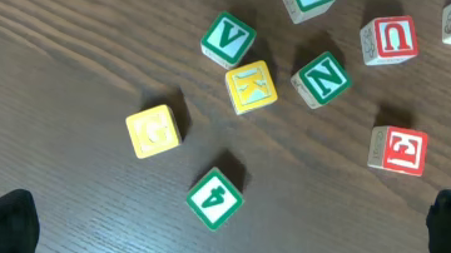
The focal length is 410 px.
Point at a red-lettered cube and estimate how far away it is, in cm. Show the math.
Position in the image: (397, 150)
Endpoints: (394, 171), (401, 127)
Span in the image = √((401 - 394)² + (171 - 127)²) = 45 px
Real span ≈ 3.0 cm
Distance from the camera = focal length × real span / span in the image = 410 × 3.0 / 45 = 27.3 cm
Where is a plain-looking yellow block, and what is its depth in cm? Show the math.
Position in the image: (149, 124)
Endpoints: (131, 138), (175, 124)
Span in the image = √((175 - 131)² + (138 - 124)²) = 46 px
Real span ≈ 3.2 cm
Distance from the camera = focal length × real span / span in the image = 410 × 3.2 / 46 = 28.5 cm
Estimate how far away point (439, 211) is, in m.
0.092
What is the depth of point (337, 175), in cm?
30.8
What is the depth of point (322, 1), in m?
0.299
